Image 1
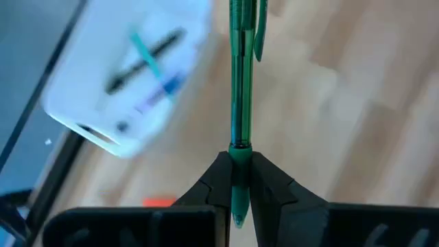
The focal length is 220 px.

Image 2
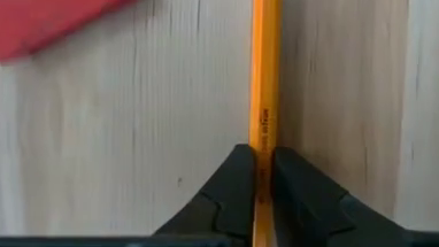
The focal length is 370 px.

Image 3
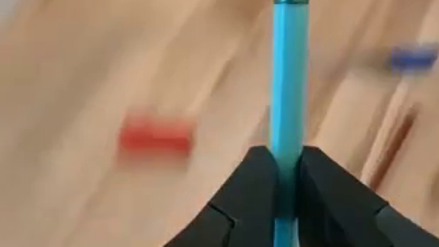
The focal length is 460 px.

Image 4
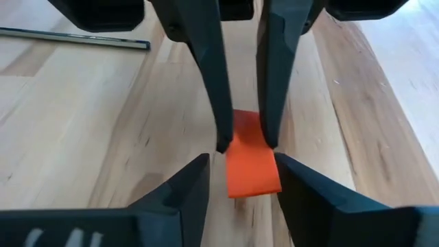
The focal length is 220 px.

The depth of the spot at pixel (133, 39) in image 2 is 94 millimeters.
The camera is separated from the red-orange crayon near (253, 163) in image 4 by 90 millimeters.
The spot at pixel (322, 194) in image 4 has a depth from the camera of 66 millimeters.
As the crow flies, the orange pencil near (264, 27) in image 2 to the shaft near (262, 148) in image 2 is 30 millimeters.
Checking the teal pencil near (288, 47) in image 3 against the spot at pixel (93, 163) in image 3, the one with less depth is the teal pencil near (288, 47) in image 3.
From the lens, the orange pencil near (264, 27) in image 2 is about 87 millimeters away.
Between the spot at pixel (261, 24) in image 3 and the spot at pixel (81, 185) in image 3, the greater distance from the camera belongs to the spot at pixel (261, 24) in image 3.
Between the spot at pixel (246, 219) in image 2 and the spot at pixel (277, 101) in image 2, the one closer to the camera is the spot at pixel (246, 219) in image 2.
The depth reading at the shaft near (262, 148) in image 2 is 93 millimeters.
